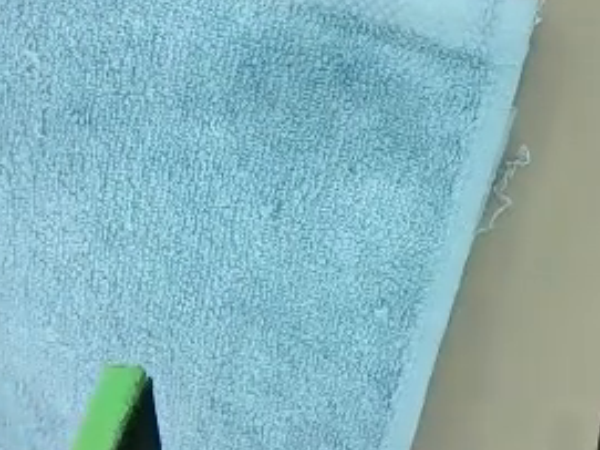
Estimate depth: point (457, 320).
A) 0.33 metres
B) 0.09 metres
C) 0.22 metres
D) 0.14 metres
C)
From this vantage point, how far off is point (426, 315)?
A) 0.22 metres
B) 0.12 metres
A)
Need depth of point (180, 324) from the camera.
A) 0.10 metres
B) 0.02 metres
C) 0.05 metres
D) 0.23 metres
D)
If you measured straight from point (98, 269) to point (426, 366) with a ruler, what would you get?
A) 0.05 metres
B) 0.10 metres
C) 0.02 metres
D) 0.03 metres
B)
In this photo, does point (98, 269) lie less than 0.1 metres from the point the shot was taken from?
A) Yes
B) No
B)
distance from camera to point (142, 156)?
A) 0.56 metres
B) 0.34 metres
C) 0.21 metres
C)
